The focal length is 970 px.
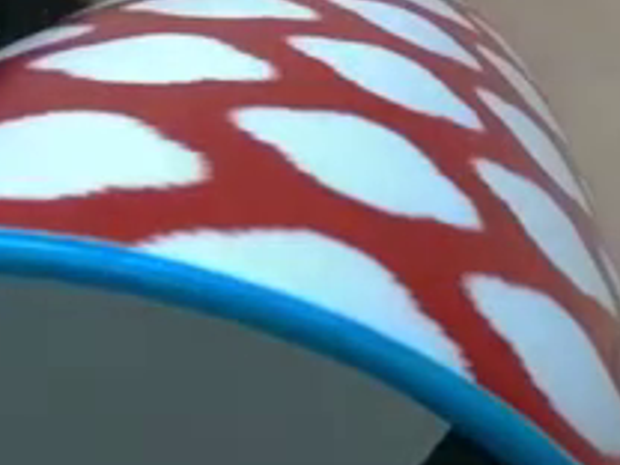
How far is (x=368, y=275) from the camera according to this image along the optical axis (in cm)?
6.1

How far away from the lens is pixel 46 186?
0.063m

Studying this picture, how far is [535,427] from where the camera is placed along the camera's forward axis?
0.058m

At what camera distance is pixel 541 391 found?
0.200 feet

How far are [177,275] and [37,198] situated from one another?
0.010m

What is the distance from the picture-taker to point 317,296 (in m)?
0.058

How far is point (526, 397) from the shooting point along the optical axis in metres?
0.059

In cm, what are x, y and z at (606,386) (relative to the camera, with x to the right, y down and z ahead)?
(2.2, 1.2, 7.0)

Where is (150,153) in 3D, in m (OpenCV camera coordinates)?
(-0.010, -0.005, 0.067)

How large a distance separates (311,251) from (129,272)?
0.011 meters

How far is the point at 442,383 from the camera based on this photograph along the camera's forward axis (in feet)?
0.187

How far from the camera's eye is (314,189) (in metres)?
0.067
